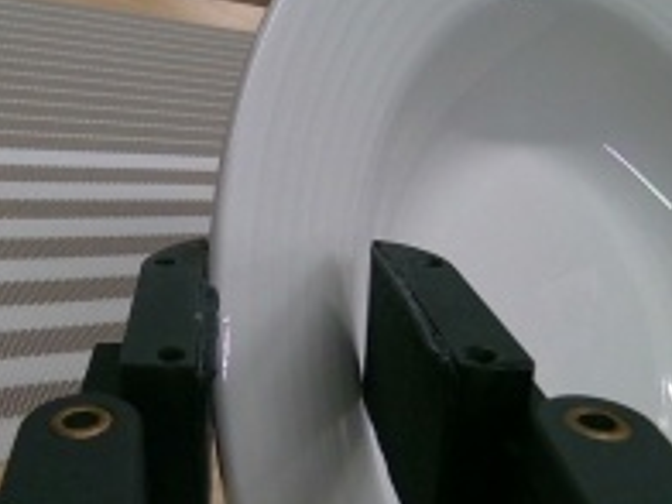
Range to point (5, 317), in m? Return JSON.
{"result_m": 0.237}
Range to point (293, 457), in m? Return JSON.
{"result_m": 0.093}
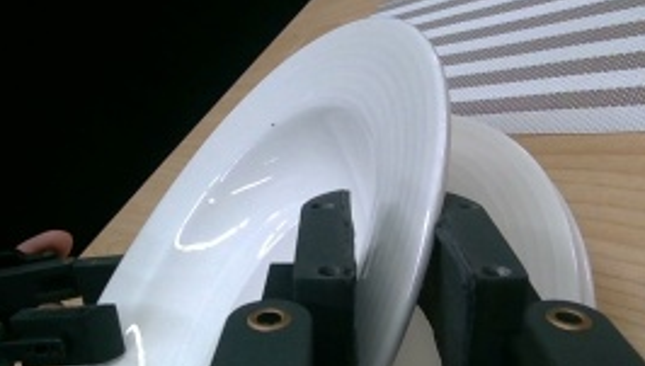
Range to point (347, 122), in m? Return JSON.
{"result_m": 0.188}
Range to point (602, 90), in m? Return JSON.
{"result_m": 0.217}
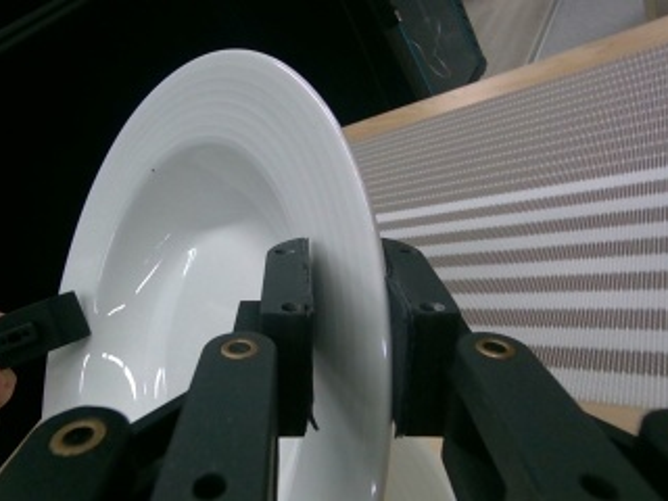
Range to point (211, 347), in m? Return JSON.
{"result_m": 0.068}
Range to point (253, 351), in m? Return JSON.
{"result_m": 0.068}
